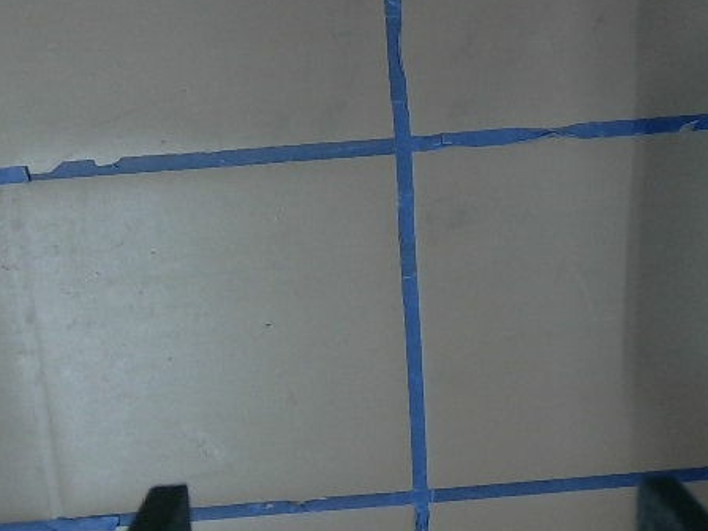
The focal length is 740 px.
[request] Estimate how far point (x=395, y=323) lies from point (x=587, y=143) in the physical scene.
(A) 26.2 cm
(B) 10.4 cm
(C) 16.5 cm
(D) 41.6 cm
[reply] C
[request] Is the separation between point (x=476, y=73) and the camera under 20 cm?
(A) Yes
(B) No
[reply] B
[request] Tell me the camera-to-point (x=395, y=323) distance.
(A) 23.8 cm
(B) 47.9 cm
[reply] B
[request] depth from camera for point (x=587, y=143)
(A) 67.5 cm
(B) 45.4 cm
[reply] B
